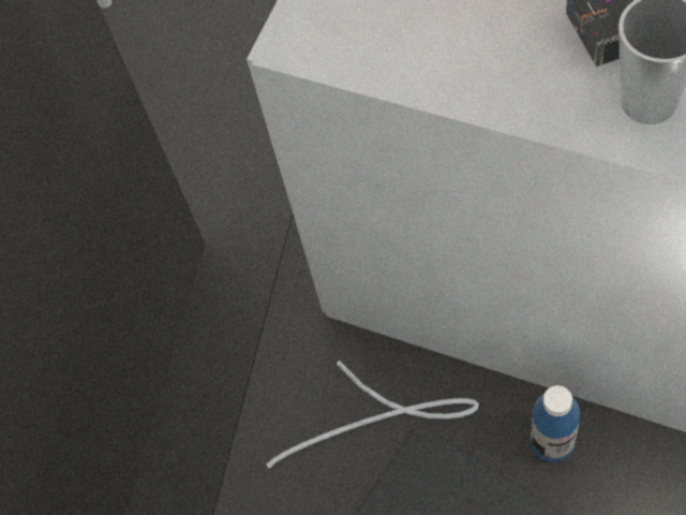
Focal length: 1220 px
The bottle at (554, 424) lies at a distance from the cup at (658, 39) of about 49.4 centimeters.
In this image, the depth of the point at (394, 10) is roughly 107.4 centimeters.
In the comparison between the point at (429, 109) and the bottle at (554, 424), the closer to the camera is the point at (429, 109).
